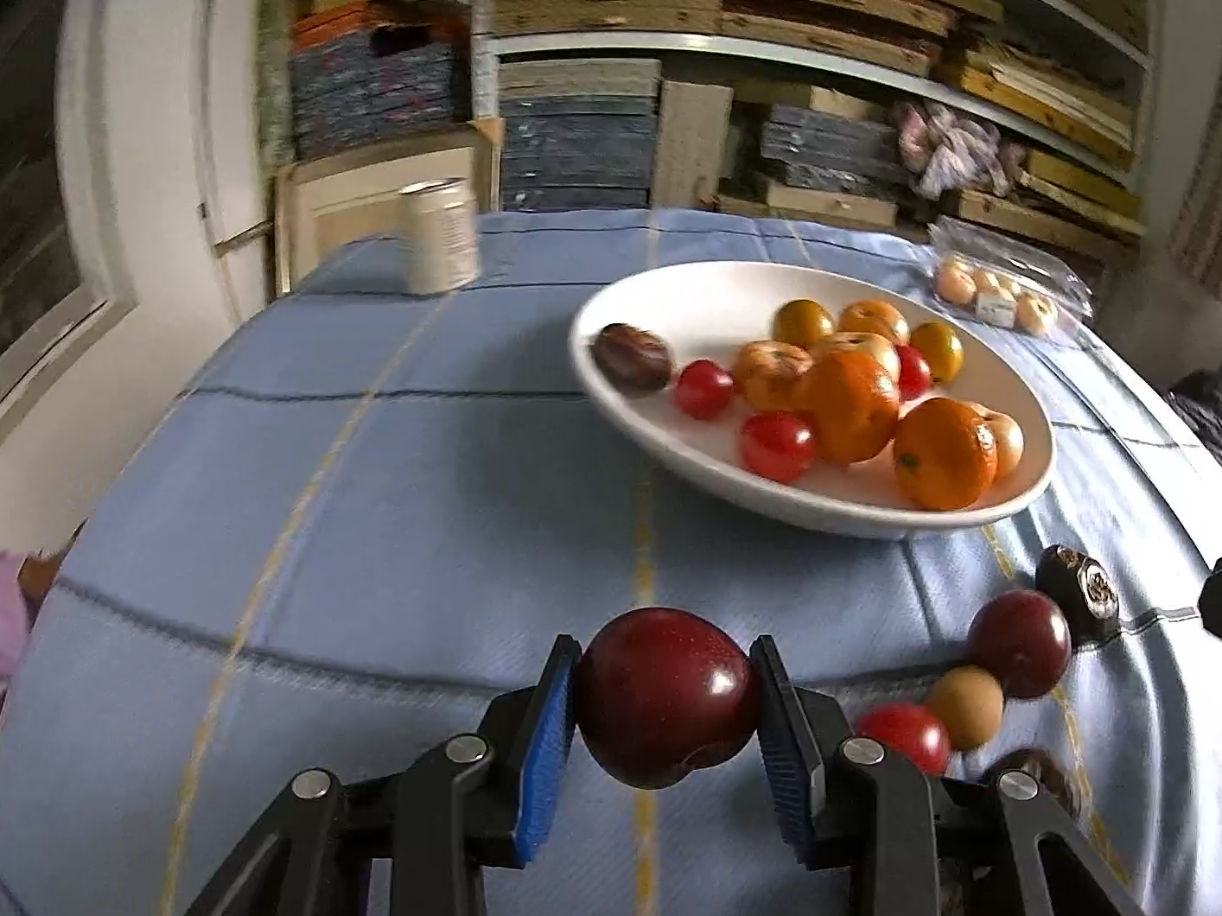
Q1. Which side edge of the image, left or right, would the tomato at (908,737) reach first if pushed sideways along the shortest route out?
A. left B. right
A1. B. right

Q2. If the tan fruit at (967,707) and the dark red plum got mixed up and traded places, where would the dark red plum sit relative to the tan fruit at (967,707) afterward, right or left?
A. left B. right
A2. B. right

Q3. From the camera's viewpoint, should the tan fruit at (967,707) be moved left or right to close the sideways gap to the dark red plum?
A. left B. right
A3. A. left

